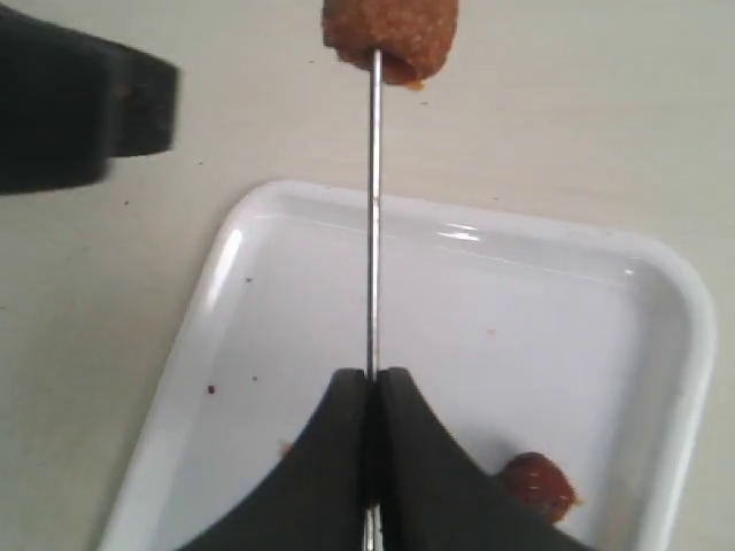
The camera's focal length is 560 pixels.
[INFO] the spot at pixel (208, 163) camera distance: 0.288 m
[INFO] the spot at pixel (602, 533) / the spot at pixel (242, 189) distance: 0.200 m
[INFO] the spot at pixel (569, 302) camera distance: 0.184 m
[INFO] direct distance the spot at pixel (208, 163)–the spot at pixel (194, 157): 0.011 m
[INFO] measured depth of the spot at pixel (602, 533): 0.162 m
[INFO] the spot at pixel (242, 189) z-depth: 0.271 m
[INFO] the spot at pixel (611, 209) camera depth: 0.189 m
